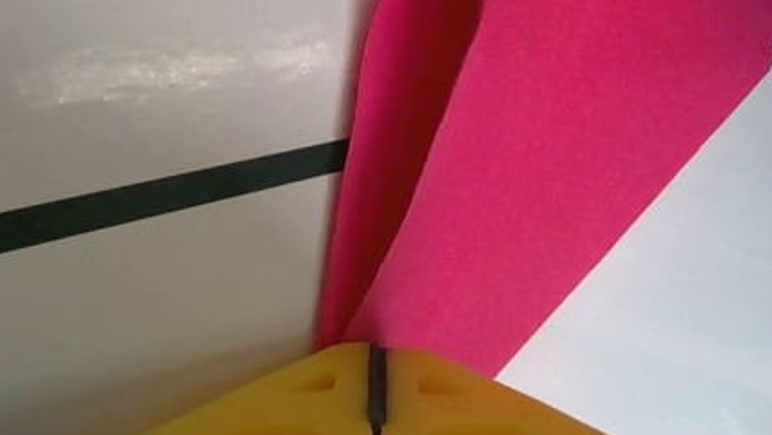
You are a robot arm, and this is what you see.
To face the paper at (569, 84) head-on, the arm should shift in its camera frame up.
The lateral correction needed for the paper at (569, 84) is to the right.
